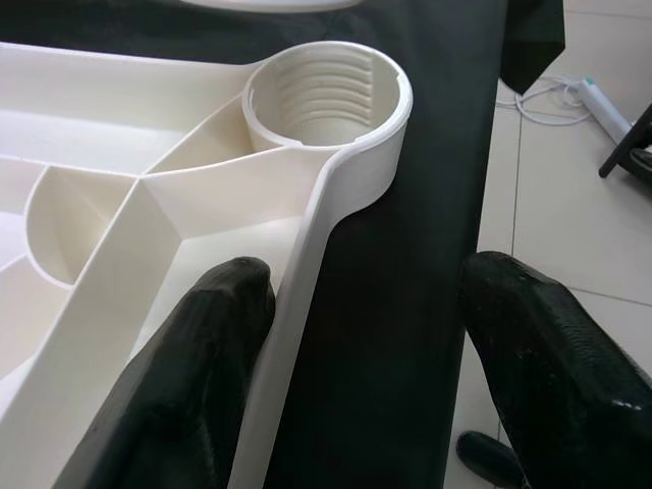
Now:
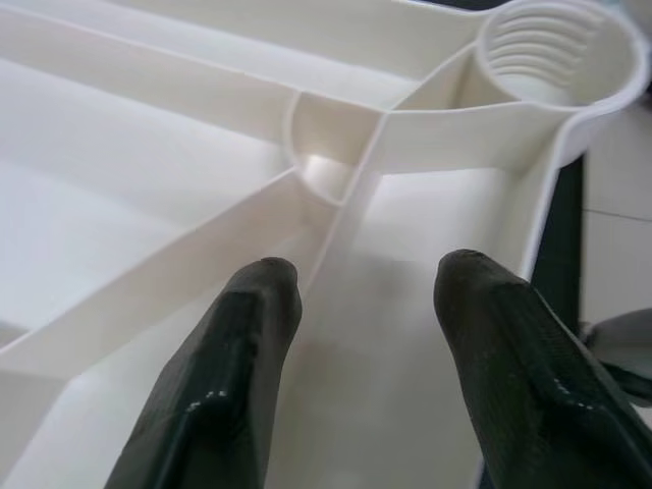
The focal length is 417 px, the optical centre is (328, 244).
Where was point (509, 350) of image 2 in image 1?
on the gripper
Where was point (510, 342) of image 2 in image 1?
on the gripper
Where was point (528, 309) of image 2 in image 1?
on the gripper
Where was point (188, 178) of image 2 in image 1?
out of view
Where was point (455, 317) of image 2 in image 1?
on the gripper
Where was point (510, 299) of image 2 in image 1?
on the gripper
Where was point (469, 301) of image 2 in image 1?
on the gripper
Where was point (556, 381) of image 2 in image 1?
on the gripper
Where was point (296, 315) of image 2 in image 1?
on the gripper
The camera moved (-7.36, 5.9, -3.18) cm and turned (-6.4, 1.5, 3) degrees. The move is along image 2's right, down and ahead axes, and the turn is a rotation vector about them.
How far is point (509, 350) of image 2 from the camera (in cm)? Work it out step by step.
Match in image 1: it moves with the camera, so can't triangulate
Depth ~ 6.3 cm
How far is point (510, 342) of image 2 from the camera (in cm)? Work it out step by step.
Match in image 1: it moves with the camera, so can't triangulate
Depth ~ 6.3 cm
